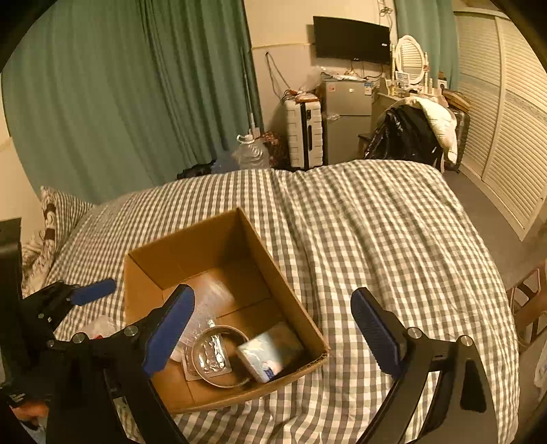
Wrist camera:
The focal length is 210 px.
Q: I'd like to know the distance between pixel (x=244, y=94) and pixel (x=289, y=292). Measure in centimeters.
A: 204.0
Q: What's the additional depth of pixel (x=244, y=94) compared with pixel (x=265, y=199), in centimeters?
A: 125.6
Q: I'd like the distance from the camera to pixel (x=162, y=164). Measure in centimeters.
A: 162.9
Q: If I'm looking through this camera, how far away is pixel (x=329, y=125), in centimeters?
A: 148.0
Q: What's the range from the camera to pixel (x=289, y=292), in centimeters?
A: 19.8
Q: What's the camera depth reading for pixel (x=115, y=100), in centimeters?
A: 92.1
